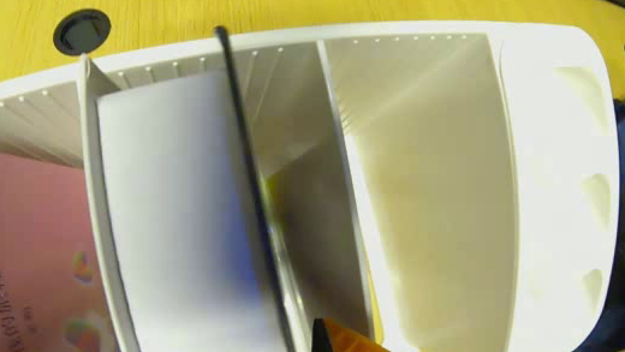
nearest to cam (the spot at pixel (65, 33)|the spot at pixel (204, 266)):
spot at pixel (204, 266)
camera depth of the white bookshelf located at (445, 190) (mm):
222
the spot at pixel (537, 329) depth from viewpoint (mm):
181
